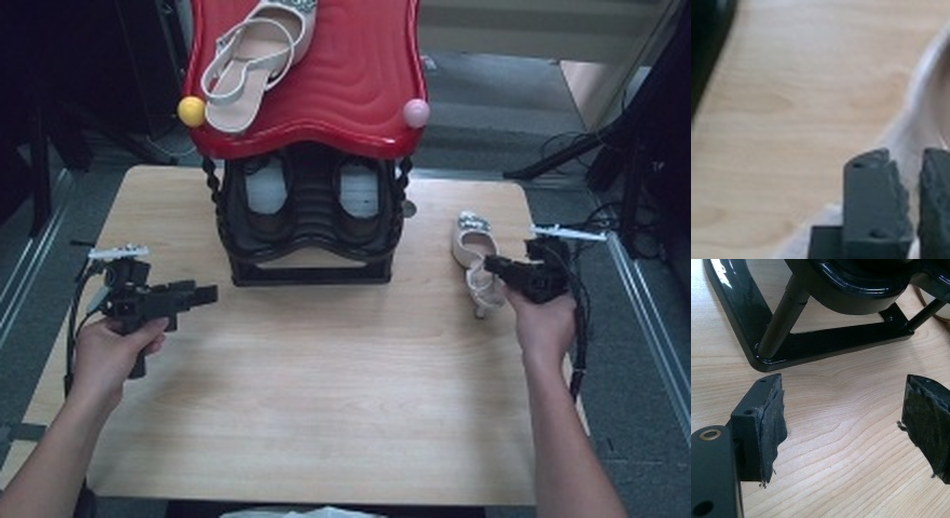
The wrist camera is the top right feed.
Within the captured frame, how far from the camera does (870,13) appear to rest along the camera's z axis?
0.27 metres

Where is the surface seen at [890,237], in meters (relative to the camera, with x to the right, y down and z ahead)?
(0.010, 0.016, 0.080)

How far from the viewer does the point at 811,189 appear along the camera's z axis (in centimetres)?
22.6

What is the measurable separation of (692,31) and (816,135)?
0.10m

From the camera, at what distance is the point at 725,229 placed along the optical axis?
0.753 feet

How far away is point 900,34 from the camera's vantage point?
0.844 feet

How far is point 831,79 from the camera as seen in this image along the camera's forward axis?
0.838 feet

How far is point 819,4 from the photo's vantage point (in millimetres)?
288

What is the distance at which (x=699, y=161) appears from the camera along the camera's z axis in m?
0.26

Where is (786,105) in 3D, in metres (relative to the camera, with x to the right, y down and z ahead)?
(-0.015, -0.011, 0.257)

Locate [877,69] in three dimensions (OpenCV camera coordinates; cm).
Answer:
(2.6, -2.7, 25.0)

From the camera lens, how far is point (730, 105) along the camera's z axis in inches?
10.58

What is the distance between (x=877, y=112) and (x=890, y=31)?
46mm

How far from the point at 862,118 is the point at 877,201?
14.6cm

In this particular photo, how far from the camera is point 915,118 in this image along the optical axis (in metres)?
0.20
